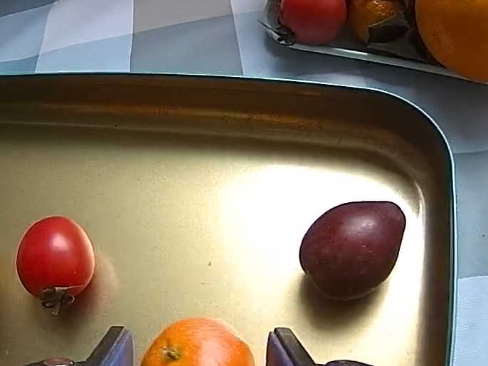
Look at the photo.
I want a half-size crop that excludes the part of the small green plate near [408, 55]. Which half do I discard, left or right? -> right
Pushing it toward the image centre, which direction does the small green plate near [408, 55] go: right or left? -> left
